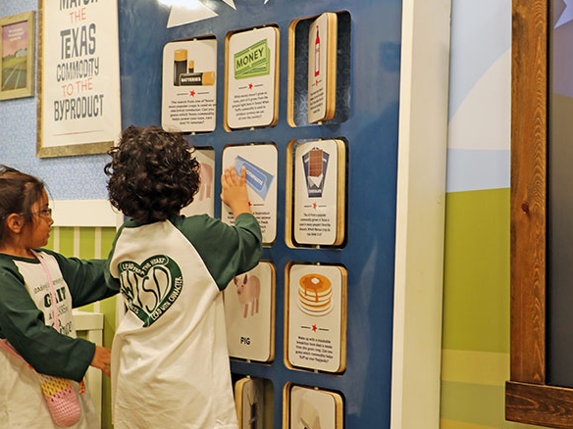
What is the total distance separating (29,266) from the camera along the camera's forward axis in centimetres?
225

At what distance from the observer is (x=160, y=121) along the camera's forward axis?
2298mm

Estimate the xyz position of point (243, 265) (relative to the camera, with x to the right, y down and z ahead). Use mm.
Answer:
(-105, 126, 1951)

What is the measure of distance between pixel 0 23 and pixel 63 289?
1.54 metres

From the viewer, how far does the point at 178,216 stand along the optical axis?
1973mm

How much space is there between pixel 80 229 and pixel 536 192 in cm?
187

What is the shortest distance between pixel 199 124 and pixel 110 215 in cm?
79

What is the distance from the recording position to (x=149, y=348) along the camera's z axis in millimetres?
1971

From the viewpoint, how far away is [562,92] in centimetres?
162

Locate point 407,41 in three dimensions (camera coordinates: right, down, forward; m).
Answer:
(0.27, -0.39, 1.80)

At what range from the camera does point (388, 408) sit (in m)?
1.85

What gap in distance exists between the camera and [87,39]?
2979 millimetres

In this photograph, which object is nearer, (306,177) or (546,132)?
(546,132)

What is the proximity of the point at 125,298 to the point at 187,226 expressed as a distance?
0.96ft

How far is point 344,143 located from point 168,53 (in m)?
0.66

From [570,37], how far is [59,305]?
5.06ft

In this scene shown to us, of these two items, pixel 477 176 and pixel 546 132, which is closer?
pixel 546 132

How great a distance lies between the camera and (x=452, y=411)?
198 centimetres

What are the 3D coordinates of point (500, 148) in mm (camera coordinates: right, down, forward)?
(508, -157, 1897)

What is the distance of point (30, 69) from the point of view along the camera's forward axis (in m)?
3.20

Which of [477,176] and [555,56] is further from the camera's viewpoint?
[477,176]
